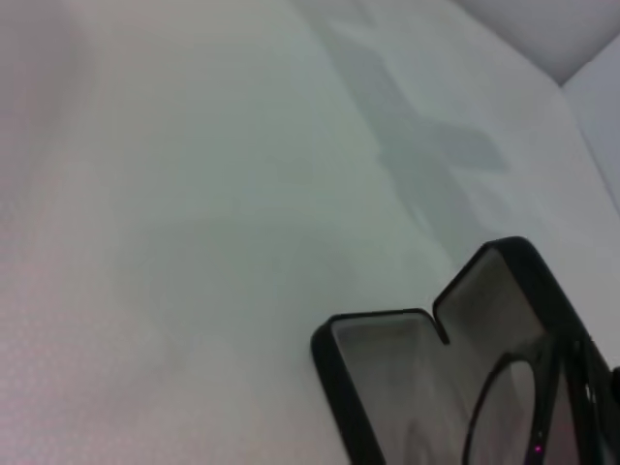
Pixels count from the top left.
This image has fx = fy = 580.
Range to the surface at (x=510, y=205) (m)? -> Approx. 0.461 m.
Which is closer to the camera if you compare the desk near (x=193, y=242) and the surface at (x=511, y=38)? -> The desk near (x=193, y=242).
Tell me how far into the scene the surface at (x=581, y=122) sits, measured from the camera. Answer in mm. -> Approx. 643 mm.
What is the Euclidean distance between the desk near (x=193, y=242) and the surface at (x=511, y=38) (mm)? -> Approx. 563 mm.
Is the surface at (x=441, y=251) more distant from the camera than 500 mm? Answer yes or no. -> No.
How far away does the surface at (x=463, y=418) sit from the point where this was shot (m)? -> Approx. 0.260 m.
